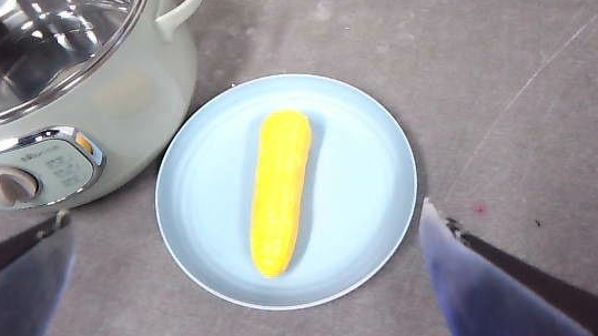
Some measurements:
- the corn - width: 36mm
- the plate distance to camera: 388mm
- the corn longest visible dimension: 133mm
- depth reading for the corn: 366mm
